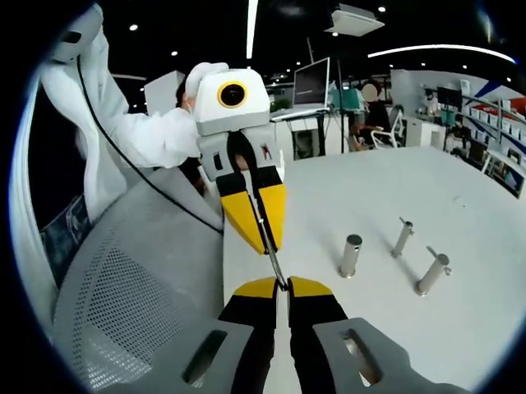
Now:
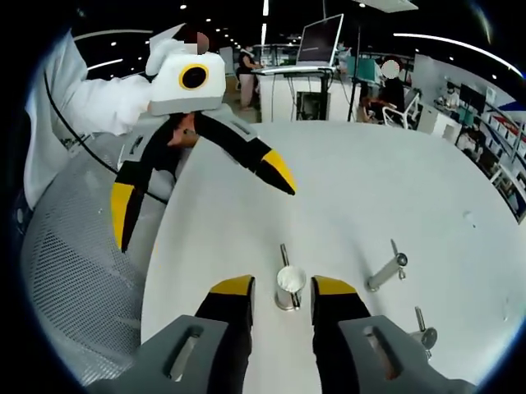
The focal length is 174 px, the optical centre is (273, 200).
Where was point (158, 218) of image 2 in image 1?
[218, 245]
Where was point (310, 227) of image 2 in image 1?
[344, 230]
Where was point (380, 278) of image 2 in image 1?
[400, 246]
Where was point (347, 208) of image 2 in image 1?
[364, 214]
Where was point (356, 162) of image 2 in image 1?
[361, 183]
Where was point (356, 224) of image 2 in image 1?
[373, 222]
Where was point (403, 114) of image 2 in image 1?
[391, 133]
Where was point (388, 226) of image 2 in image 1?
[395, 219]
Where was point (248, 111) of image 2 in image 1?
hidden
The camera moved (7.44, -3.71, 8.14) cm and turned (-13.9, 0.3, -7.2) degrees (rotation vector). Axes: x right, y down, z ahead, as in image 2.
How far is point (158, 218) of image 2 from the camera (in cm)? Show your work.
Same point in image 1: (218, 245)
Lens distortion: too large to triangulate
Depth by eye ≈ 24.0 cm
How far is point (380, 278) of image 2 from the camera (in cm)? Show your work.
Same point in image 1: (400, 246)
Lens distortion: too large to triangulate
Depth by eye ≈ 12.9 cm
